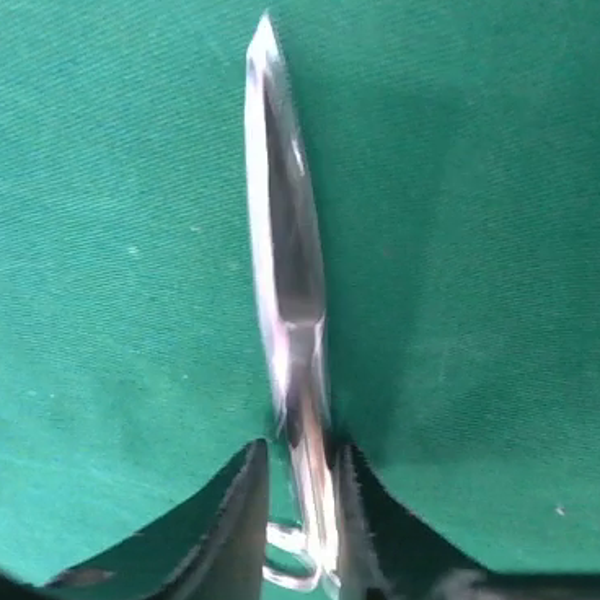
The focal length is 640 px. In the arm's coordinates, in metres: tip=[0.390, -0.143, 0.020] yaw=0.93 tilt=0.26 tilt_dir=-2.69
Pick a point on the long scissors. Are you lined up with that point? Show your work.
Long scissors: at (282, 214)
Where the gripper would land: (307, 450)
Error right in the image ~ -0.002 m
Error up in the image ~ 0.061 m
Image right, in the arm's axes = (cos(yaw), sin(yaw)) = (cos(0.93), sin(0.93)) = (0.598, 0.802)
Image up, in the arm's axes = (-sin(yaw), cos(yaw)) = (-0.802, 0.598)
Move = error right * image right + error up * image up = -0.002 * (0.598, 0.802) + 0.061 * (-0.802, 0.598) = (-0.050, 0.035) m
Target = tip + move = (0.390, -0.143) + (-0.050, 0.035) = (0.340, -0.108) m
Length of the move = sqrt((-0.050)**2 + 0.035**2) = 0.061 m
Lined up (within 0.02 m)? 0.061 >= 0.02, so no
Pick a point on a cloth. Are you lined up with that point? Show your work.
Cloth: at (582, 186)
Where the gripper would land: (307, 450)
Error right in the image ~ 0.044 m
Error up in the image ~ 0.071 m
Image right, in the arm's axes = (cos(yaw), sin(yaw)) = (cos(0.93), sin(0.93)) = (0.598, 0.802)
Image up, in the arm's axes = (-sin(yaw), cos(yaw)) = (-0.802, 0.598)
Move = error right * image right + error up * image up = 0.044 * (0.598, 0.802) + 0.071 * (-0.802, 0.598) = (-0.031, 0.078) m
Target = tip + move = (0.390, -0.143) + (-0.031, 0.078) = (0.359, -0.065) m
Length of the move = sqrt((-0.031)**2 + 0.078**2) = 0.084 m
Lined up (within 0.02 m)? 0.084 >= 0.02, so no
